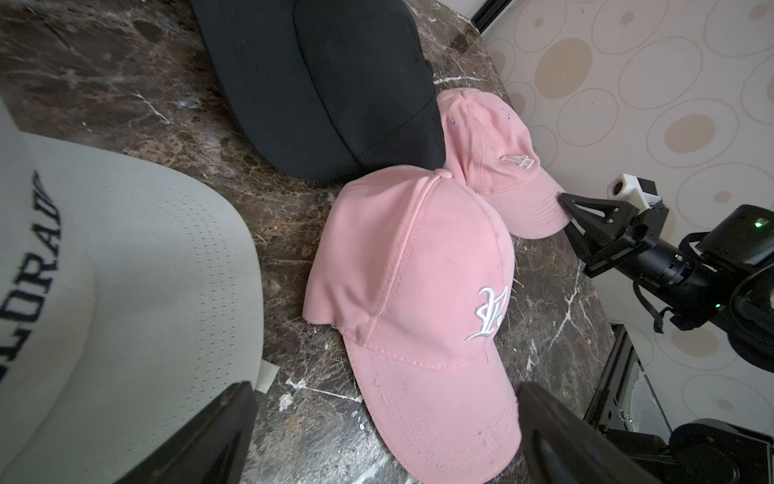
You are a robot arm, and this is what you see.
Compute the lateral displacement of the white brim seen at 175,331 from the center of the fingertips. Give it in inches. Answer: Approximately 4.3 inches to the left.
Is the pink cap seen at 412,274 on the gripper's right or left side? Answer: The answer is right.
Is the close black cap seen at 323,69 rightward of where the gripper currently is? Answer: no
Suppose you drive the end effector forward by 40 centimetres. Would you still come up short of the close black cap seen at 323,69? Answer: no
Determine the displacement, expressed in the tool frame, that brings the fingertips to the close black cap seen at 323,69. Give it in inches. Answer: Shift 1.9 inches to the left, 4.2 inches up and 7.8 inches forward.
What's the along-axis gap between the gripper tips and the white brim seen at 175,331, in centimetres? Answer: Approx. 4.4 centimetres.
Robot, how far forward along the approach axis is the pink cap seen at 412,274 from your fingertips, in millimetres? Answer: It's 82 millimetres.
